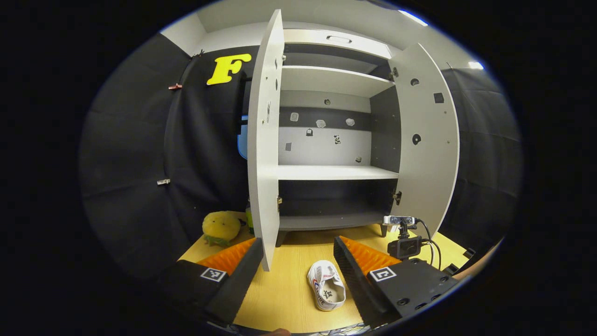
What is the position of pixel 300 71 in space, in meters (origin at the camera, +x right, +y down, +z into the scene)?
(0.008, -0.435, 0.468)

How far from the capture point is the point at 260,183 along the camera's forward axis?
0.763 ft

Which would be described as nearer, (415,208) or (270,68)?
(270,68)

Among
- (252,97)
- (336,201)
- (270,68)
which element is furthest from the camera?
(336,201)

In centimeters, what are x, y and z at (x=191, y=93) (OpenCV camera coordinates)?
(-72.3, -58.2, 68.7)

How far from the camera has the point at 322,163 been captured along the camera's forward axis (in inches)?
29.81

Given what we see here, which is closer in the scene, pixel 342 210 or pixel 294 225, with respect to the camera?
pixel 294 225

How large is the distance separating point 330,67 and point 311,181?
0.72 metres

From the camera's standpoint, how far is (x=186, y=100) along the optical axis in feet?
2.26

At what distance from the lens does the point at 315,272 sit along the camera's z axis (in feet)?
1.07

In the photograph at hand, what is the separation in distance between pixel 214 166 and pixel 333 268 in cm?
83.9

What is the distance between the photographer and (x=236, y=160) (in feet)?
2.63

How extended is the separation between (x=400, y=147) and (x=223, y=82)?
1.06 m

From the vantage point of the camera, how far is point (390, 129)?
543 millimetres

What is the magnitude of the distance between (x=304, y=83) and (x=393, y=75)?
416 millimetres

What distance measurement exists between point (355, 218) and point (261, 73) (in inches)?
22.74

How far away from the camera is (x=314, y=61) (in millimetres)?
564

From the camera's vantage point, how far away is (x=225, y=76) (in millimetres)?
703

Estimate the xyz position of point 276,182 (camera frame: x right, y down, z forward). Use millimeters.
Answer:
(-65, 44, 441)

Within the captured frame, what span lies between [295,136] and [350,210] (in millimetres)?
470

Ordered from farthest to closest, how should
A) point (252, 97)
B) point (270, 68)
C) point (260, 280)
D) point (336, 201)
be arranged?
point (336, 201)
point (260, 280)
point (270, 68)
point (252, 97)

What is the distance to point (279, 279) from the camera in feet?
1.10

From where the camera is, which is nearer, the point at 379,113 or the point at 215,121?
the point at 379,113
